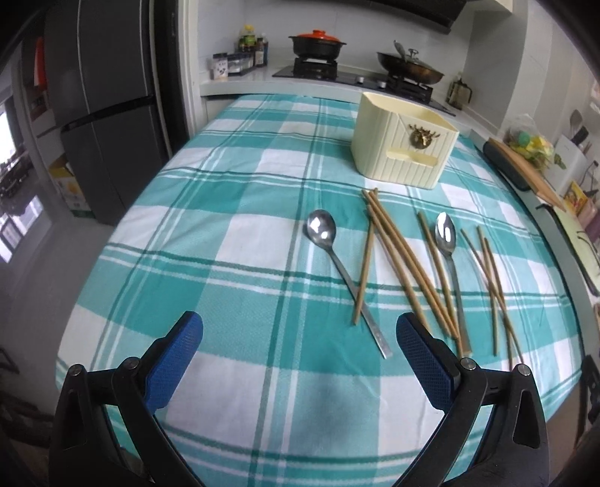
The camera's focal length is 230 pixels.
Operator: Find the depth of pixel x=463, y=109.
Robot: Approx. 0.880 meters
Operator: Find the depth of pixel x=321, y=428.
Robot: Approx. 0.143 meters
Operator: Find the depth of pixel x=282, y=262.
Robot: Approx. 0.248 meters
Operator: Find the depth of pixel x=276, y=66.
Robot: Approx. 0.948 meters
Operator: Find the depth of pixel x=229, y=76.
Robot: Approx. 0.704 meters
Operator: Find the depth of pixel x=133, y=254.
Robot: Approx. 0.235 meters
